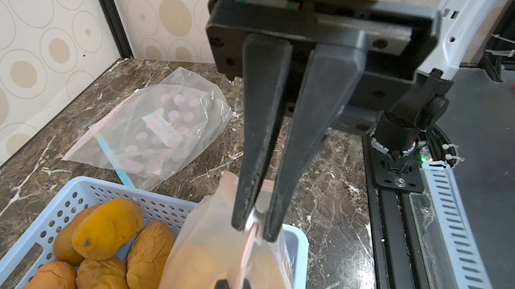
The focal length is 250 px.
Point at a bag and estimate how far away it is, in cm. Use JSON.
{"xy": [164, 124], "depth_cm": 55.6}
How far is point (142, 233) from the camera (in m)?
0.329
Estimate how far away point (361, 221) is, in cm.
37.1
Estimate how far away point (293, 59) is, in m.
0.115
